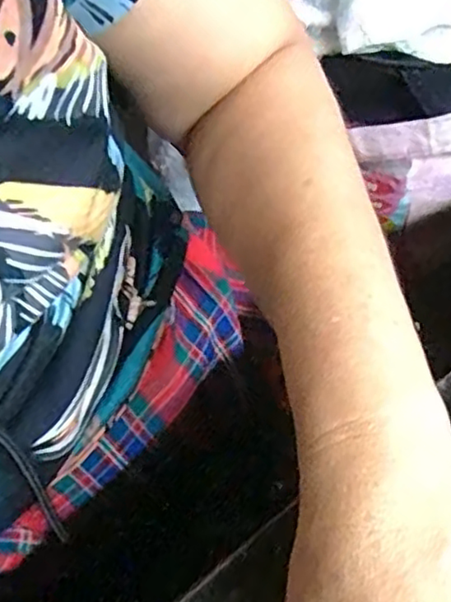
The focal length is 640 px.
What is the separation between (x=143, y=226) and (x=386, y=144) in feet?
0.509

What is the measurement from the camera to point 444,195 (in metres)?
0.415

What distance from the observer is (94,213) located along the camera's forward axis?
10.53 inches

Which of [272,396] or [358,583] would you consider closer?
[358,583]

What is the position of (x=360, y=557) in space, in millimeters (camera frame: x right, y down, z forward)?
(38, 72, 178)

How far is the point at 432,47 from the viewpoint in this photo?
14.40 inches

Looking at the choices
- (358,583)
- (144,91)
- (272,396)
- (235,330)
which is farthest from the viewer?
(272,396)

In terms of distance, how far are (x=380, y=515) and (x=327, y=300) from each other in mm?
76

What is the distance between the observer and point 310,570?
0.606 ft

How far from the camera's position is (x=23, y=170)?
0.799ft

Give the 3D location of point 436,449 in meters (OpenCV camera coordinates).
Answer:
(0.068, 0.047, 0.200)

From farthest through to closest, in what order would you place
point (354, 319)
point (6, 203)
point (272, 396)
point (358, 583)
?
point (272, 396), point (6, 203), point (354, 319), point (358, 583)

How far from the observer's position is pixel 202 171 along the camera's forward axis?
293 millimetres

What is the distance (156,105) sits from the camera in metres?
0.297

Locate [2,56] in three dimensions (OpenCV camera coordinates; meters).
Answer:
(-0.072, -0.080, 0.215)

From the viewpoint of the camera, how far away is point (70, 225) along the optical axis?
10.25 inches

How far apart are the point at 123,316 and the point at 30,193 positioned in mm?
115

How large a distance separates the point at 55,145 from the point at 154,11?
0.211 ft

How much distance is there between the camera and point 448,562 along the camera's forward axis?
0.572 feet

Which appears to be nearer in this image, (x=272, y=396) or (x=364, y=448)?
(x=364, y=448)

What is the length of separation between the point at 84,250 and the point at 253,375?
23.3cm

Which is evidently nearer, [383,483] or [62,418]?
[383,483]
